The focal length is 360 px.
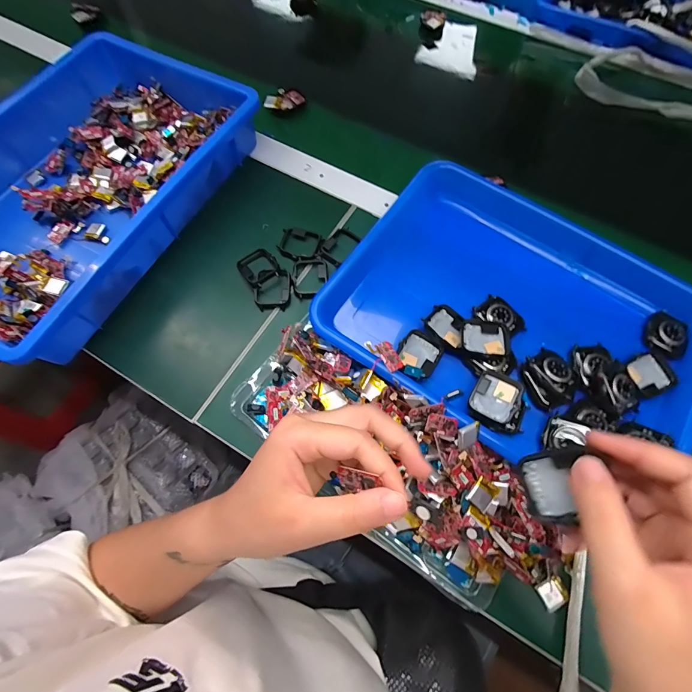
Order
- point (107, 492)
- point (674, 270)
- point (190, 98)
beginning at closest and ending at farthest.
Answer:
point (190, 98), point (107, 492), point (674, 270)

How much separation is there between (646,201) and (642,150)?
22.5cm

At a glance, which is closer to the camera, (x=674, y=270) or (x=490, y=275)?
(x=490, y=275)

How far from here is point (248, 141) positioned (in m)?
0.43

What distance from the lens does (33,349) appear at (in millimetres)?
299

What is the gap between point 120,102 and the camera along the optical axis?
446 millimetres

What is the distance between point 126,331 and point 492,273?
0.41 metres

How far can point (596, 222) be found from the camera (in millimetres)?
1800

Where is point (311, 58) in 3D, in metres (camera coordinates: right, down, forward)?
(-0.129, -1.072, 1.328)

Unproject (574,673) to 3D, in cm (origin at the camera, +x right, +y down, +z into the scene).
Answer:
(16.1, 23.1, 25.1)

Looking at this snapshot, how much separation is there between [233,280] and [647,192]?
1999 millimetres

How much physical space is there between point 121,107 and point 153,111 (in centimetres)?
3.6

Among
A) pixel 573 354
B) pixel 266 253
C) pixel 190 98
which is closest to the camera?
pixel 573 354

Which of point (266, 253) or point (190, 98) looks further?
point (190, 98)

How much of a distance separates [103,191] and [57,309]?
0.595 ft

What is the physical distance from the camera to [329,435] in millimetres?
191

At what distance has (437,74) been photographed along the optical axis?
3.280ft

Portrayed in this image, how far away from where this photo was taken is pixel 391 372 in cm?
29.8

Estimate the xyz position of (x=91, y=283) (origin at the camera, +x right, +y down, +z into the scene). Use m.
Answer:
(-0.229, -0.056, 0.320)

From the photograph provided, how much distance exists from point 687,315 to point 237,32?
1554mm

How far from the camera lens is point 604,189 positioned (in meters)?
1.72

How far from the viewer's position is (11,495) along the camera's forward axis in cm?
82.5

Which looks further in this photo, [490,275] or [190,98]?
[190,98]
